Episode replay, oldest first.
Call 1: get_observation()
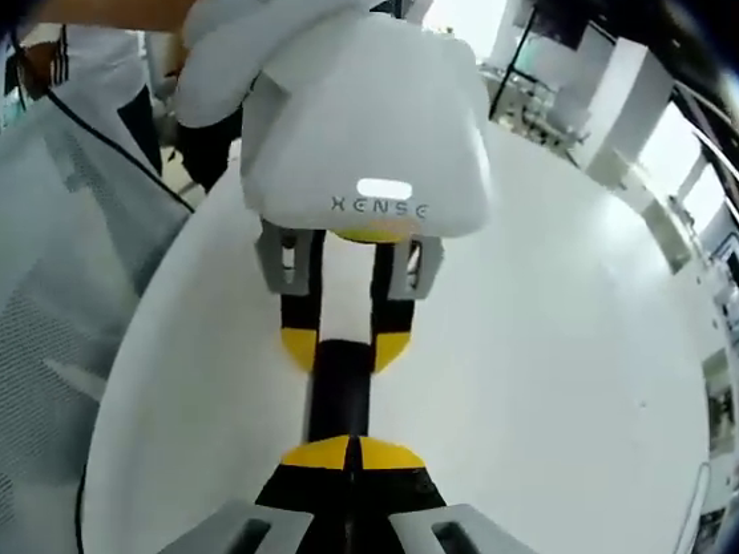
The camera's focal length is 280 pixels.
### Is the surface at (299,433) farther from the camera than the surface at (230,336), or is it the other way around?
The surface at (230,336)

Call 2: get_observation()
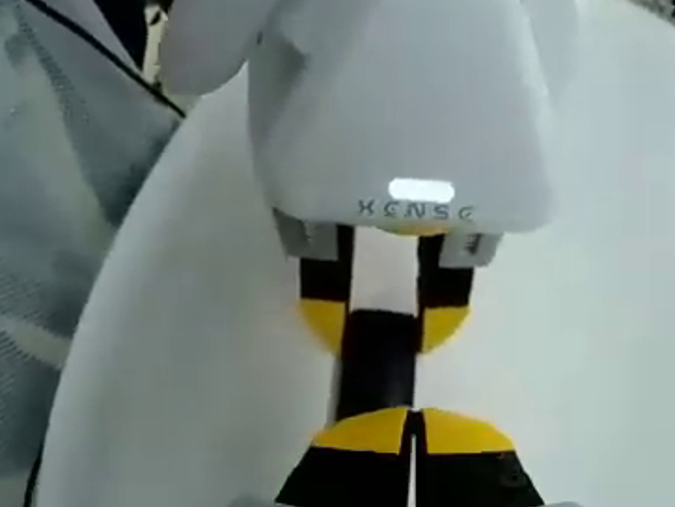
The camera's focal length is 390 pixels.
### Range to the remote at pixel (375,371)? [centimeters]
Around 19.1 cm

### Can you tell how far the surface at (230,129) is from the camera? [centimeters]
Around 28.1 cm

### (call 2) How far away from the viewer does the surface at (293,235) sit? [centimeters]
Around 15.2 cm

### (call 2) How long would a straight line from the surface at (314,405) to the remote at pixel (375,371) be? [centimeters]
Around 3.9 cm

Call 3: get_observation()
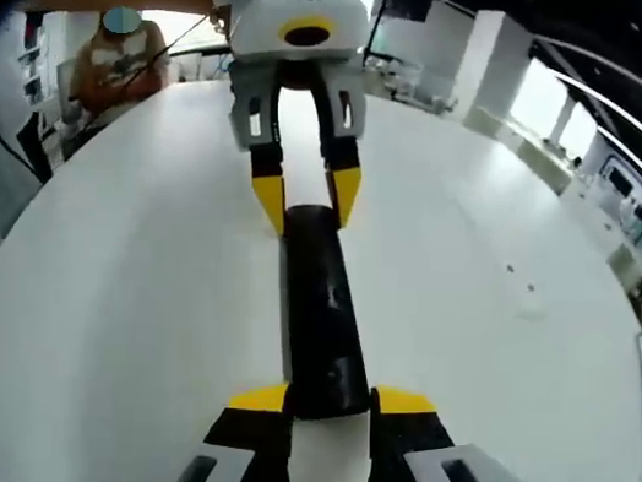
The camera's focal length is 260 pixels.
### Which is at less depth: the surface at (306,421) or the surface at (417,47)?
The surface at (306,421)

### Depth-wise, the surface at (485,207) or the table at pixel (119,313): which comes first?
The table at pixel (119,313)

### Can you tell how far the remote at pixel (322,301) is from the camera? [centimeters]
Around 13.1 cm

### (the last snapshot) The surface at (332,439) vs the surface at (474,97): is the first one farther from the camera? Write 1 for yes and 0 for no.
0

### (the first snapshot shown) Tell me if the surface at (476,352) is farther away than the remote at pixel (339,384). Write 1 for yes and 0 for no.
1

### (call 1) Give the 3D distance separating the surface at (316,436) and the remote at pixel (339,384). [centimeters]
Around 3.7 cm

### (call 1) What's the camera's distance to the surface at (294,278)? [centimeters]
Around 13.8 cm

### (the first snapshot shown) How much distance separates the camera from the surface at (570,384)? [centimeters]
Around 21.7 cm

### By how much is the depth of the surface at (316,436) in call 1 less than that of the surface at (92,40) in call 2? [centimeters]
4.1 cm

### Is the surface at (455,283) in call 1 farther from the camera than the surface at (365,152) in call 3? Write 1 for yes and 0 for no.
0

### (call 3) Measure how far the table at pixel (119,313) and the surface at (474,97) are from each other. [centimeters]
Around 370.1 cm

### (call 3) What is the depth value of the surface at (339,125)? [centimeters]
Around 15.9 cm

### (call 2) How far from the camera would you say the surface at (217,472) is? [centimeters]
Around 18.2 cm

